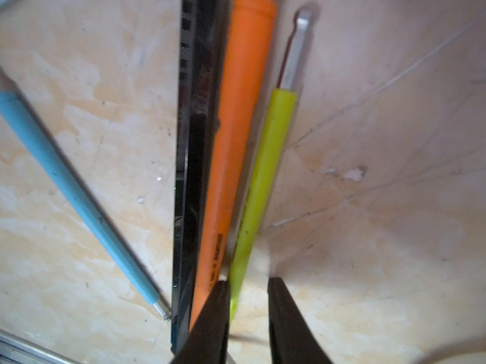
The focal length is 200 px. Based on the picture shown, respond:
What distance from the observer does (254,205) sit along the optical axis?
0.245 ft

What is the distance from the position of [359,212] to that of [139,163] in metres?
0.090

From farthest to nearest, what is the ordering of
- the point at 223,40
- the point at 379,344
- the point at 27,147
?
1. the point at 379,344
2. the point at 27,147
3. the point at 223,40

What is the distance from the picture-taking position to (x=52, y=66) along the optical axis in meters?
0.073

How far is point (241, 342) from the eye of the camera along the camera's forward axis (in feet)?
0.416

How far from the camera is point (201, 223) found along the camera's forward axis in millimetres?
83

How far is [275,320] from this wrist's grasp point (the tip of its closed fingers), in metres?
0.025

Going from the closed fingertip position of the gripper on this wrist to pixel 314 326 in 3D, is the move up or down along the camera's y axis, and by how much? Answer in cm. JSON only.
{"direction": "down", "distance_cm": 2.3}

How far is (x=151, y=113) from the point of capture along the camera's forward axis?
0.075 m

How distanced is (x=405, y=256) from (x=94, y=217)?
0.447 ft

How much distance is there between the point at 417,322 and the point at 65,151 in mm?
178

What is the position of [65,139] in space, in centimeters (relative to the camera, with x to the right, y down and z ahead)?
(-7.3, -1.6, 8.4)

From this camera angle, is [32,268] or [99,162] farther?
[32,268]

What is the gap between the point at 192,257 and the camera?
8.8cm

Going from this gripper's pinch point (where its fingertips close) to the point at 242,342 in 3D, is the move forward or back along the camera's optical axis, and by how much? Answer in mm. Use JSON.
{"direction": "forward", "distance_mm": 31}

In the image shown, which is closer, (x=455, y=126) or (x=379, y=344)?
(x=455, y=126)

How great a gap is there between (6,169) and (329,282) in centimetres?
15.9

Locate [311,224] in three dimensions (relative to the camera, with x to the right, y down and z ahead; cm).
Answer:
(2.8, 1.7, 8.4)

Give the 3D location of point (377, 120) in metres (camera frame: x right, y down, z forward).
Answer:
(0.043, -0.018, 0.065)

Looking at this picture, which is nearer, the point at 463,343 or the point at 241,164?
the point at 241,164

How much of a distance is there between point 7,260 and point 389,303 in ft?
0.706

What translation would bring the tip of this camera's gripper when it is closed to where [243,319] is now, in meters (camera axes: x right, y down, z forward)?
(-0.001, 0.023, 0.021)

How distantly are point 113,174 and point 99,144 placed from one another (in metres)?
0.012

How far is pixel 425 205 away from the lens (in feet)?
0.243

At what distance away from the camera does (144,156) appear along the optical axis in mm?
82

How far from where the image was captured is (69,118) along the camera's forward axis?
8.0 cm

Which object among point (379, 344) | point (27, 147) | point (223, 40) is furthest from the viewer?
point (379, 344)
